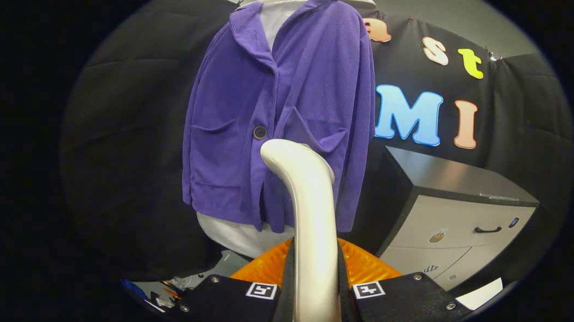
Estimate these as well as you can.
Can you estimate how far the purple ribbed jacket @ (288, 108) is from the cream garment steamer @ (312, 222)?
A: 38 cm
B: 20 cm
B: 20 cm

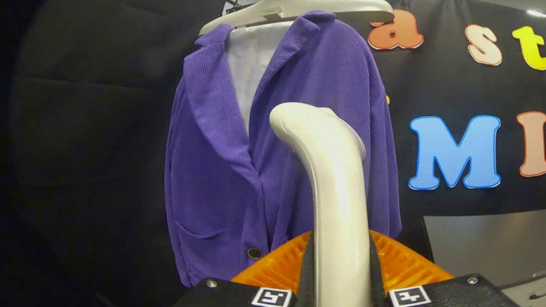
Can you estimate how far the point at (245, 86) is from the steamer handle @ (337, 207)?
A: 27 cm
B: 40 cm
C: 61 cm
A: 27 cm

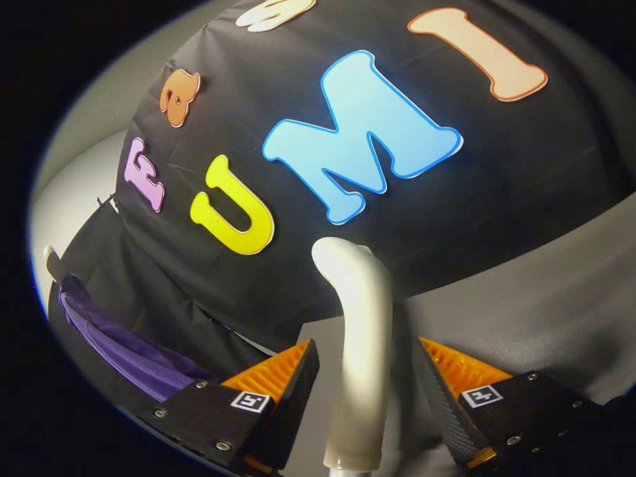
Can you estimate how far the point at (344, 231) is from the black cloth wall @ (536, 174)?
A: 11 cm
B: 46 cm
C: 18 cm
D: 29 cm
B: 46 cm

